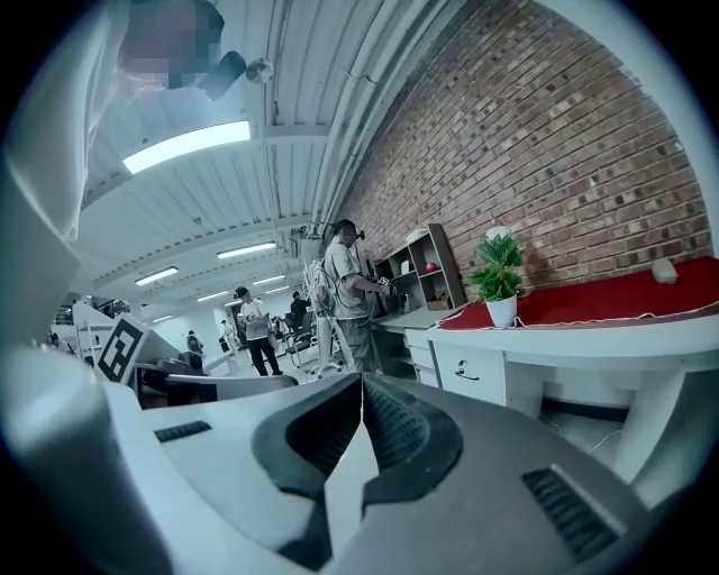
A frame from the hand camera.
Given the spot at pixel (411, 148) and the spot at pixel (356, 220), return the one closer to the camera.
The spot at pixel (411, 148).

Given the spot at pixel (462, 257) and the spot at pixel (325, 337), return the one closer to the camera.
The spot at pixel (462, 257).

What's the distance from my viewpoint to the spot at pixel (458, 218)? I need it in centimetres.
98.5 cm.

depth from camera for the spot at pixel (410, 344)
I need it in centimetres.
112.7 cm.

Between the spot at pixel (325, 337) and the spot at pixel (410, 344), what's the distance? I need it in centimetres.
64.6 cm.

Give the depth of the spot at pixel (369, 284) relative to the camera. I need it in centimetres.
122.0 cm.

